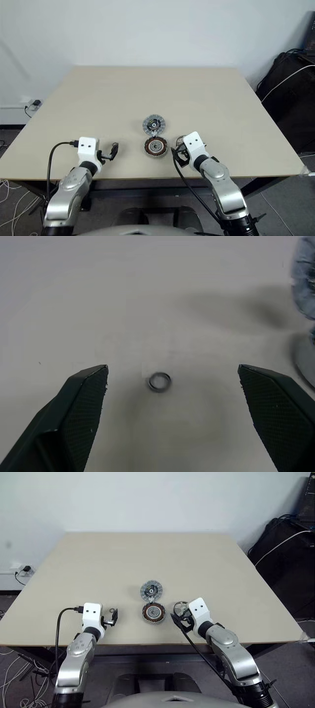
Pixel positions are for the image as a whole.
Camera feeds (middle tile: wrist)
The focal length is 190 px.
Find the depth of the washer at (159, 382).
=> 16.9 cm.
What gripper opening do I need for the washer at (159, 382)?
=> 2.1 cm.
